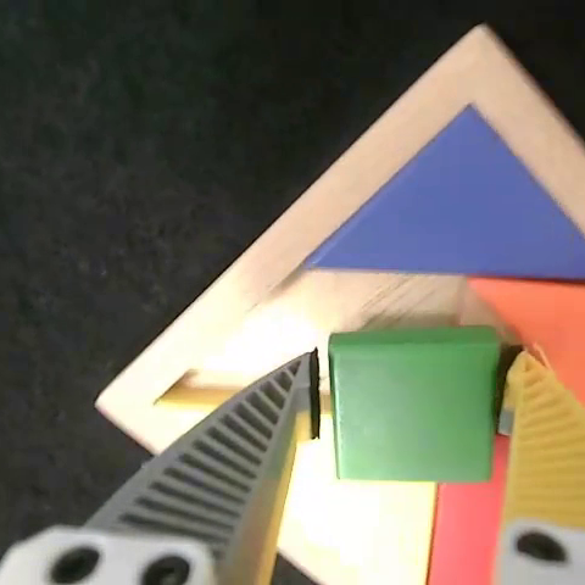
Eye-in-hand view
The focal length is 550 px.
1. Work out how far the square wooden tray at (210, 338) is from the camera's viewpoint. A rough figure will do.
Around 13 centimetres
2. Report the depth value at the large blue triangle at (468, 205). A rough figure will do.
Around 11 centimetres
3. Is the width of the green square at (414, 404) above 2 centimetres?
Yes
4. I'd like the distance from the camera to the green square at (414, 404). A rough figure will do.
Around 12 centimetres
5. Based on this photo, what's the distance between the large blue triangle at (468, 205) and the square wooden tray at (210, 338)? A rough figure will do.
Around 6 centimetres
